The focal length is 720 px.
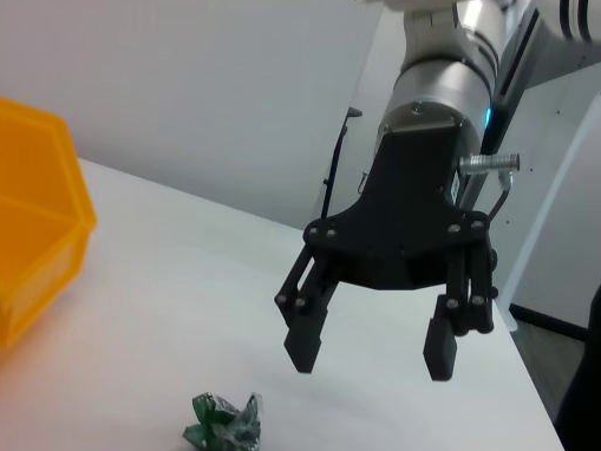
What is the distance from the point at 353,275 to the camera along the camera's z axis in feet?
1.19

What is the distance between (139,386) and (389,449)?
15.8 cm

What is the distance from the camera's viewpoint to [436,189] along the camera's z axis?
0.37 meters

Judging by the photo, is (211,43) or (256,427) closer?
(256,427)

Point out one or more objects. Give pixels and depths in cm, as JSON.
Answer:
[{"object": "crumpled green plastic wad", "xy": [224, 436], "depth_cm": 36.8}]

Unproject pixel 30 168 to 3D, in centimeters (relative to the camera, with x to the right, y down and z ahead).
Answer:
(-17.2, -3.6, 46.2)

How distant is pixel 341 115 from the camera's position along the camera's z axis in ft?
2.60

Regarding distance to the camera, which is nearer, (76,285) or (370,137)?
(76,285)

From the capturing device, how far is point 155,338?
19.00 inches

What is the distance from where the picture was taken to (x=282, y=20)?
760 mm

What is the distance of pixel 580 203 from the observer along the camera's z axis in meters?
2.61

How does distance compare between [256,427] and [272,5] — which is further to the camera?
[272,5]

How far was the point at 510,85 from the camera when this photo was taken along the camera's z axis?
188.7cm

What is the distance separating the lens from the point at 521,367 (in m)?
0.63

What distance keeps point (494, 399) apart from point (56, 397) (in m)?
0.33

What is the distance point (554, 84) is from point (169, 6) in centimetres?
134.7

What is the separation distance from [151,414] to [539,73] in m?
1.68

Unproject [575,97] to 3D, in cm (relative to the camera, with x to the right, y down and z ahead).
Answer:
(70.4, -32.8, 186.4)
